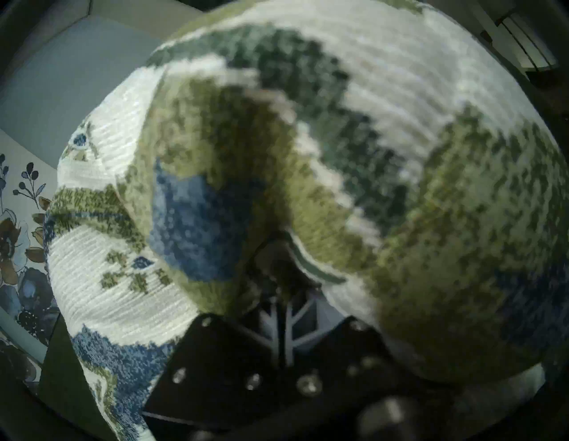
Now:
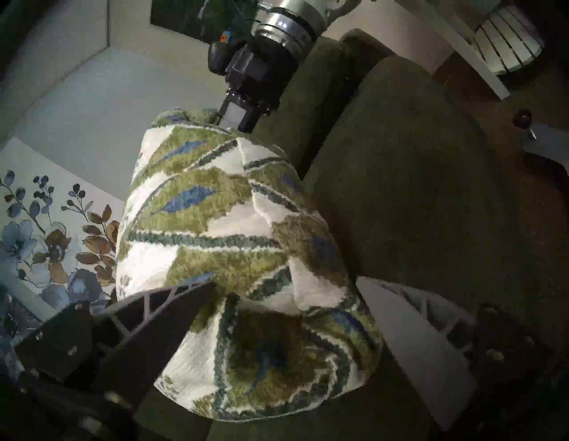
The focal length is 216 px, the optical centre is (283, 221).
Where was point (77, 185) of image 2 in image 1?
[31, 164]
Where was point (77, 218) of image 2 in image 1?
[27, 205]
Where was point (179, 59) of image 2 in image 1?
[161, 25]
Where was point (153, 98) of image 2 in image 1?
[126, 66]
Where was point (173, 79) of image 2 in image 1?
[151, 46]
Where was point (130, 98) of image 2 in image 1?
[101, 65]
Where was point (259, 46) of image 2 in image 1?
out of view
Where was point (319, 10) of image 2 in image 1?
out of view
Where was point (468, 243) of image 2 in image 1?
out of view
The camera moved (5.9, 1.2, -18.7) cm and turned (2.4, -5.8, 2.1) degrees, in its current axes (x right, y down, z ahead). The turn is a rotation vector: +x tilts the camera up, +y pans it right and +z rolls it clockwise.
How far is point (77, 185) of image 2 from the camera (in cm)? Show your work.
In image 1: (31, 164)
Lens distortion: too large to triangulate
Estimated depth ~ 95.0 cm
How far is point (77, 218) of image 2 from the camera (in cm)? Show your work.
In image 1: (27, 205)
Lens distortion: too large to triangulate
Estimated depth ~ 89.7 cm
